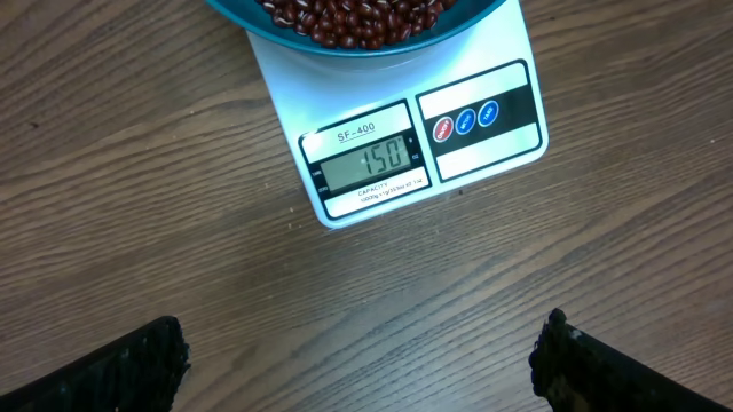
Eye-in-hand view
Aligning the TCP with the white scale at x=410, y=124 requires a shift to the right.
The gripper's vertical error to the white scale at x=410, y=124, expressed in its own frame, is 19 millimetres up.
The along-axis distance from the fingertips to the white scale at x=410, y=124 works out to 151 millimetres.
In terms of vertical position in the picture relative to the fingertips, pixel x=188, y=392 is further down.
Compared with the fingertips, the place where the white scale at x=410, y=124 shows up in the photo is higher.
